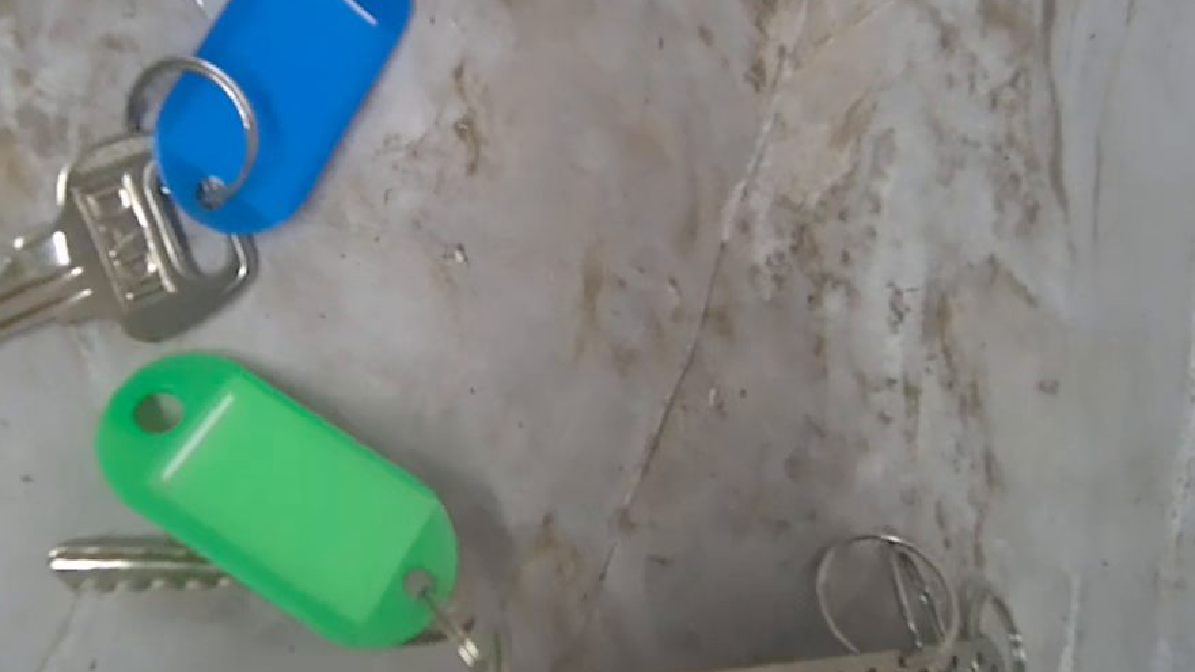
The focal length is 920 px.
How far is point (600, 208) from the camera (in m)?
0.152
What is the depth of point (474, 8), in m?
0.143
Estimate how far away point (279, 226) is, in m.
0.130
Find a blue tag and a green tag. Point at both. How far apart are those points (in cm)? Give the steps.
Blue tag: pixel (308, 29), depth ≈ 12.8 cm
Green tag: pixel (227, 464), depth ≈ 11.7 cm
Difference across the image ≈ 5.6 cm
Depth difference = 12.8 − 11.7 = 1.1 cm
Distance = √(difference across the image² + depth difference²) = √(5.6² + 1.1²) = 5.7 cm
